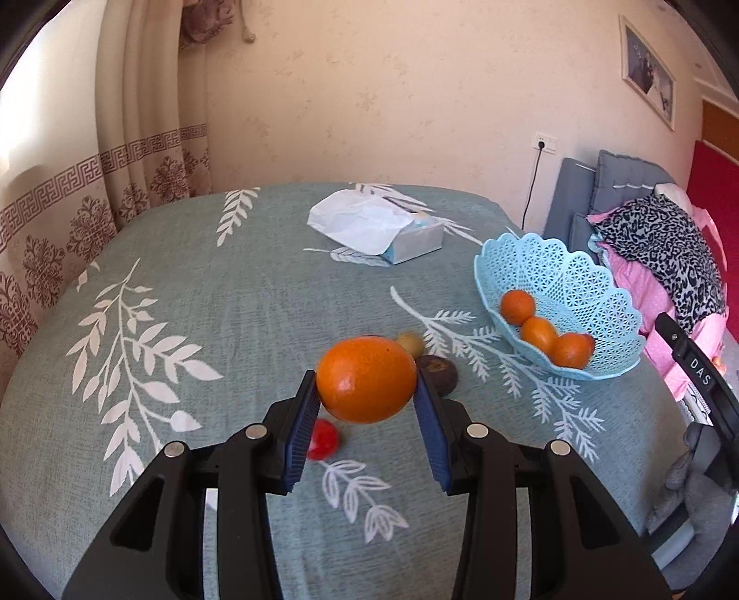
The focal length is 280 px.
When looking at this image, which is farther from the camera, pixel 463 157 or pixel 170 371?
pixel 463 157

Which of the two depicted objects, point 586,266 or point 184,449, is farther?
point 586,266

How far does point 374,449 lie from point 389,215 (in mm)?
252

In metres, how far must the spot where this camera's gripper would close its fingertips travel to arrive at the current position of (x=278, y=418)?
0.06

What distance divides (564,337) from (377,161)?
104.7cm

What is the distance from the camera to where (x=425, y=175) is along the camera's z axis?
111.6 cm

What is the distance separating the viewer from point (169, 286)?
0.28 metres

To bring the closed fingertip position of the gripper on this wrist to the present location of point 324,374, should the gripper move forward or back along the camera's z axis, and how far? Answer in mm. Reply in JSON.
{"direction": "back", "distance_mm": 27}

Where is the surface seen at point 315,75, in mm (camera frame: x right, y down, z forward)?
(-186, -846, 782)

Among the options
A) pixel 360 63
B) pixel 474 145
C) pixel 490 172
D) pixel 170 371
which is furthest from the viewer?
pixel 490 172

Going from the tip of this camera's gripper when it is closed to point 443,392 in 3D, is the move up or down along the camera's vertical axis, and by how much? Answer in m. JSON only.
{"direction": "down", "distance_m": 0.030}

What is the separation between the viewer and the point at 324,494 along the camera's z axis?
0.15 meters

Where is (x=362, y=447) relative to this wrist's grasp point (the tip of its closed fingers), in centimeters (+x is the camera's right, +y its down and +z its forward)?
(-0.2, 6.3, 4.8)

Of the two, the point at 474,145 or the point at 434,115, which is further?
the point at 474,145

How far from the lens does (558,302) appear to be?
0.30 m

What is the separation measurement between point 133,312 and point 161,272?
83mm

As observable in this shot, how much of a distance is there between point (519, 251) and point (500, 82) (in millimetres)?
1133

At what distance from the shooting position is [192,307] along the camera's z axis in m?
0.26

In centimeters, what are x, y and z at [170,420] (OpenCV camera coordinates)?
(-15.2, 9.0, 16.9)

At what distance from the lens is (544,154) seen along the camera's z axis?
110.3 centimetres

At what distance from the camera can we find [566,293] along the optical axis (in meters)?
0.30

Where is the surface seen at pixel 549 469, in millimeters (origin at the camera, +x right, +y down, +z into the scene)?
(49, 44, 54)

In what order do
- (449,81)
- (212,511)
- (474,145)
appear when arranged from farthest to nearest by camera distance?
(474,145) → (449,81) → (212,511)

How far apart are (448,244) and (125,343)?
1.415 feet

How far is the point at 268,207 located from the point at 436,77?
96.4 centimetres

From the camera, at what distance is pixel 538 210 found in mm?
1314

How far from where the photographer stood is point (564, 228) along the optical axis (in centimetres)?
124.2
